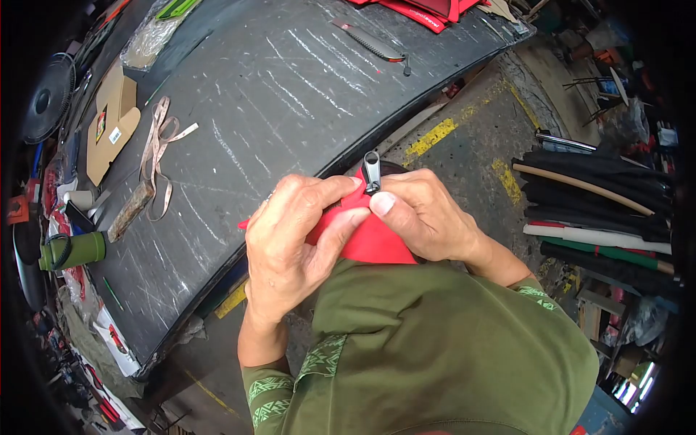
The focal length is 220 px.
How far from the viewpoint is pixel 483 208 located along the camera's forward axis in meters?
1.237

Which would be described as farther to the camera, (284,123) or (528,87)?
(528,87)

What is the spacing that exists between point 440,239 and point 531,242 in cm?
171.4

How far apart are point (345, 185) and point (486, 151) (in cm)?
147.0

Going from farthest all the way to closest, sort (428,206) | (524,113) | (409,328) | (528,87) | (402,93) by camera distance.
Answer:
(524,113)
(528,87)
(402,93)
(409,328)
(428,206)

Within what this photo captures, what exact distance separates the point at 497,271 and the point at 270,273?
27.8cm

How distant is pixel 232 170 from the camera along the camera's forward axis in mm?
359

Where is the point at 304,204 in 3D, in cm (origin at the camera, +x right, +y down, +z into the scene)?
(-2.8, -1.5, 14.0)

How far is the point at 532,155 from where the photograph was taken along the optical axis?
1188 mm

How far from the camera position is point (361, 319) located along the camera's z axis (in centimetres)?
30.8

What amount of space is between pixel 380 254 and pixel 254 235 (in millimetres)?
172

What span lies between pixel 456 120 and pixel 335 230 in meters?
1.405

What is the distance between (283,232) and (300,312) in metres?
0.501

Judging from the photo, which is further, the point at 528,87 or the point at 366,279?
the point at 528,87

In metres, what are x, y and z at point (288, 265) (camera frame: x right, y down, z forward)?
(-0.041, 0.026, 0.149)

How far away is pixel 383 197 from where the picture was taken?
16.5 cm

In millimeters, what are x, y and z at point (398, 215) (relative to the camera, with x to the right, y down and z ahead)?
(36, -9, 160)

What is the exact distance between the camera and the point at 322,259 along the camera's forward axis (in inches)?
6.91

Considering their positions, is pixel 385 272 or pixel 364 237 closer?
pixel 364 237

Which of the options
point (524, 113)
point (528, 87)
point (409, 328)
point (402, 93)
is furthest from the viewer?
point (524, 113)

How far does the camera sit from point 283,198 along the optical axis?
14.8cm

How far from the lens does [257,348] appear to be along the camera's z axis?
0.261 meters

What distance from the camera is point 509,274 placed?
0.264m
